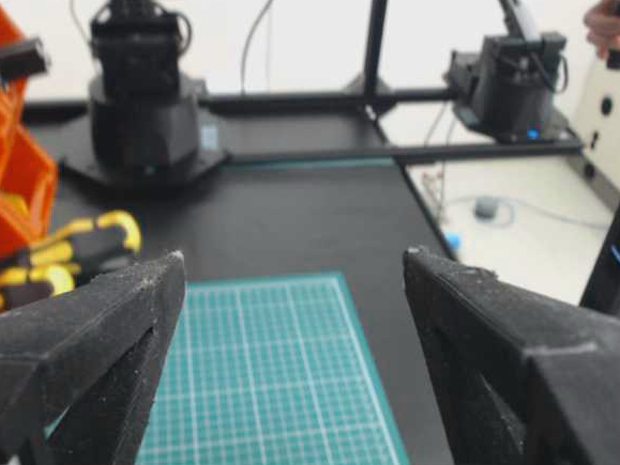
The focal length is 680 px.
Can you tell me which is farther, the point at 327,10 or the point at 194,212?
the point at 327,10

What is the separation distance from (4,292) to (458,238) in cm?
167.2

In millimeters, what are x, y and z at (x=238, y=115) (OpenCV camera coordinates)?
(-99, -162, 946)

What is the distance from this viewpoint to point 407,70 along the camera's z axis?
2.119 m

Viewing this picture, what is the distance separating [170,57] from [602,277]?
51.6cm

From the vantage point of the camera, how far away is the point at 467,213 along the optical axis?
209.5 centimetres

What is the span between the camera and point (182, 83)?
0.806 metres

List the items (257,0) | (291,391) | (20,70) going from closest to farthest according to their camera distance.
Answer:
(20,70) < (291,391) < (257,0)

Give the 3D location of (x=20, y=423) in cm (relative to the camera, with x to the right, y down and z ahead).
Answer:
(-3.7, 2.5, 8.7)

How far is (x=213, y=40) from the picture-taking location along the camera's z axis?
201.0cm

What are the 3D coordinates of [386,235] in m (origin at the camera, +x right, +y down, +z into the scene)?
(0.084, 0.004, 0.756)

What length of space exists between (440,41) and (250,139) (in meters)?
1.369

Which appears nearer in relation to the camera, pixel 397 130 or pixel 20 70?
pixel 20 70

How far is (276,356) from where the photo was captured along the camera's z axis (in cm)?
60.5

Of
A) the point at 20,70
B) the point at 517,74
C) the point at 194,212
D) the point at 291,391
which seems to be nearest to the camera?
the point at 20,70

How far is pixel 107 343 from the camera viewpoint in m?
0.113

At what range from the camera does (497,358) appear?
107mm

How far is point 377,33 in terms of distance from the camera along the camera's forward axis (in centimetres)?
92.9

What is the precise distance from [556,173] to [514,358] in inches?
93.13

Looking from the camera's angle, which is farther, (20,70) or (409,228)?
(409,228)

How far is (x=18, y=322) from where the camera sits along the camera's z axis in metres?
0.108

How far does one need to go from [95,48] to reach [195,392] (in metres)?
0.404

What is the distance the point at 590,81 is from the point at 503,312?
2309mm
